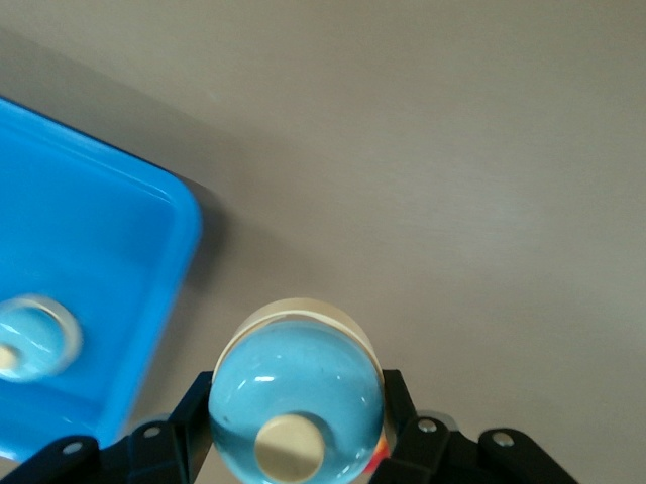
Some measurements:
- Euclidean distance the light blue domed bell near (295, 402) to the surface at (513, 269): 27 cm
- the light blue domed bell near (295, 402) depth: 11 cm
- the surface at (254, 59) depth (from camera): 28 cm
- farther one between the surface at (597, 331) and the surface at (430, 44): the surface at (597, 331)
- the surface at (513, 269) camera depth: 32 cm
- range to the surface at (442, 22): 28 cm
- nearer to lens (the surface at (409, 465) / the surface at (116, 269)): the surface at (409, 465)
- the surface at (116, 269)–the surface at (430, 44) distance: 29 cm
